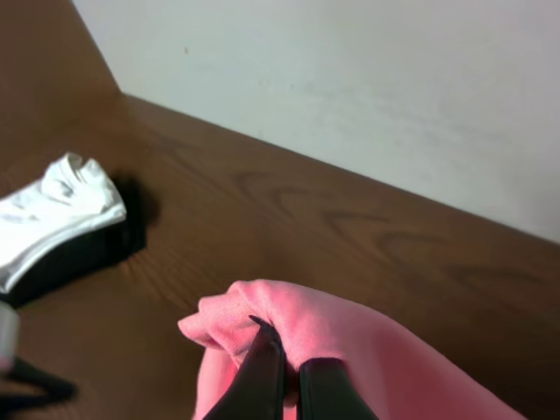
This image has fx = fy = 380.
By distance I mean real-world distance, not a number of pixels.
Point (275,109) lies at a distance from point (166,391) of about 463 millimetres.
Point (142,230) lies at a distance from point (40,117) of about 466 millimetres.
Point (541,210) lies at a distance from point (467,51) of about 229 millimetres.
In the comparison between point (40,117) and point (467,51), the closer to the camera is point (467,51).
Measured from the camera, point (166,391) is 461 millimetres away.
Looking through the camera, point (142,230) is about 650 millimetres away.
